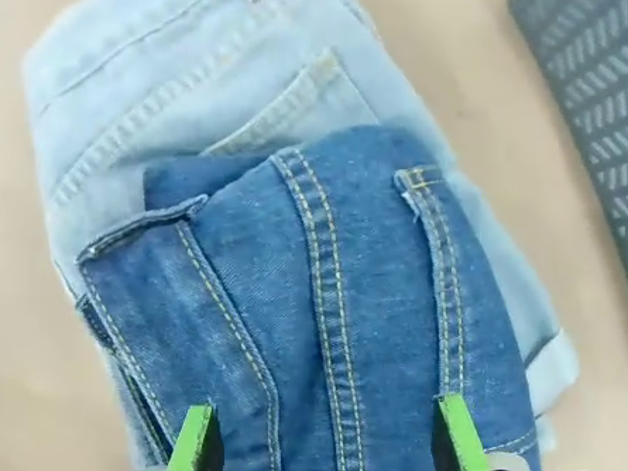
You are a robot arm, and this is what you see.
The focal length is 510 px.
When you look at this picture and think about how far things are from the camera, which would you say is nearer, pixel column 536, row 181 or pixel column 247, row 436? Pixel column 247, row 436.
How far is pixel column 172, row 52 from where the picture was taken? Approx. 21.3 cm.
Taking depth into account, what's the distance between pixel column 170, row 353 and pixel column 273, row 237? Approx. 5.5 cm.
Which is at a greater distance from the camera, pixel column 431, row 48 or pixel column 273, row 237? Pixel column 431, row 48.
